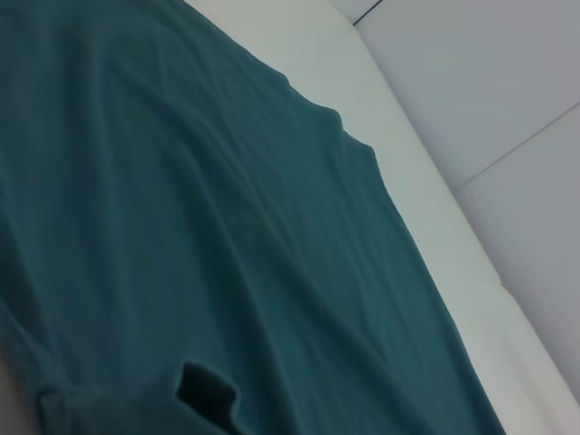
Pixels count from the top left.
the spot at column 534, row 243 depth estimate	992 mm
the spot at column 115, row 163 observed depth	355 mm
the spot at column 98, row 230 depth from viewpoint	310 mm
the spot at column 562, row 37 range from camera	1034 mm
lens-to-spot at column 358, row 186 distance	677 mm
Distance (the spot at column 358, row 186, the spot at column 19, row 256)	450 mm
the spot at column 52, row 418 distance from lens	217 mm
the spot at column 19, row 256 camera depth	263 mm
